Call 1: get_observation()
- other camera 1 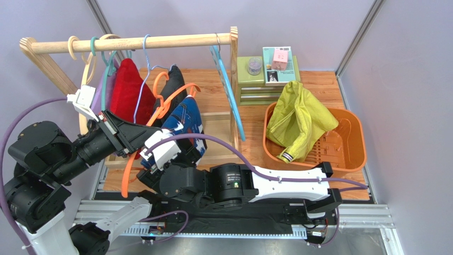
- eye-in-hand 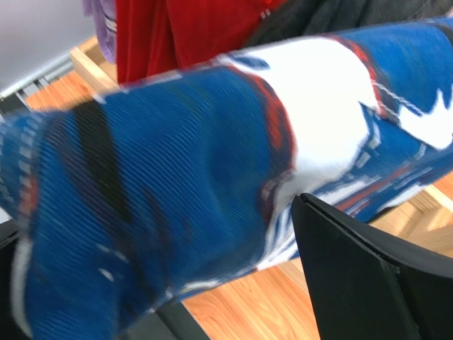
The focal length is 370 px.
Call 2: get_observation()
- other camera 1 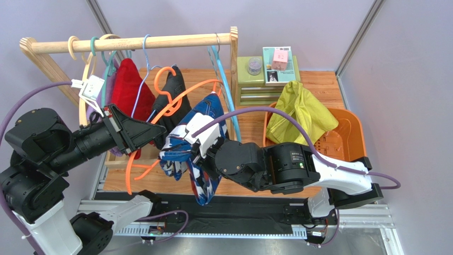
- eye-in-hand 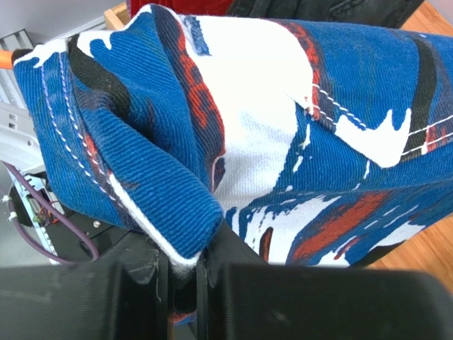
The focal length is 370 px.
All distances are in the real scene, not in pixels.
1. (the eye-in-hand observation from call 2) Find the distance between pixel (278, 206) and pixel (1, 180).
~22 inches
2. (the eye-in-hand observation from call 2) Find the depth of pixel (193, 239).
~3 inches
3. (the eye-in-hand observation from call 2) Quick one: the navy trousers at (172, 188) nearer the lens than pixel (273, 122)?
yes
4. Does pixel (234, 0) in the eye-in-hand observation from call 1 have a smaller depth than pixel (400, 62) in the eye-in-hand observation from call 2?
no
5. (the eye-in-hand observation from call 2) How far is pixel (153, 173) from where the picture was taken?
~3 inches
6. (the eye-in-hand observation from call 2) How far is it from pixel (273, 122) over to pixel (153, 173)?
~2 inches
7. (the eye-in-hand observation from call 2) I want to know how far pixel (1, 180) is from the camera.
~22 inches
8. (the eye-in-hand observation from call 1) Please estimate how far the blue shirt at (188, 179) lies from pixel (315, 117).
~2 inches
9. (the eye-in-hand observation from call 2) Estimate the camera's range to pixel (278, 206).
~6 inches
